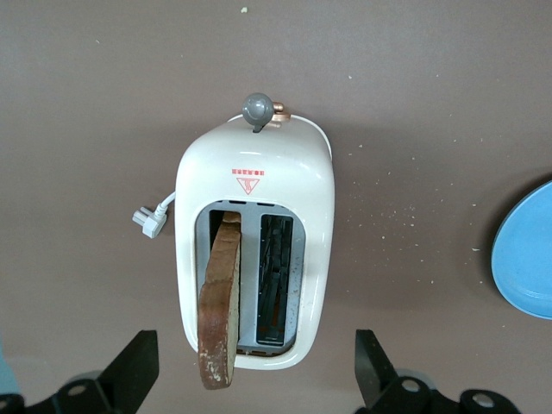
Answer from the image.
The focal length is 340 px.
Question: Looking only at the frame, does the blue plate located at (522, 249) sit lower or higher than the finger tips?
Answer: higher

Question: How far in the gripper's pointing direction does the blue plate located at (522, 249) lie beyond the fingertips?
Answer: 244 millimetres

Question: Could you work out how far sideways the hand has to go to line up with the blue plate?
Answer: right by 310 millimetres

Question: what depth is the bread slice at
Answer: 218 millimetres

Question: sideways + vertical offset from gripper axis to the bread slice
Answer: left by 29 millimetres; up by 2 millimetres

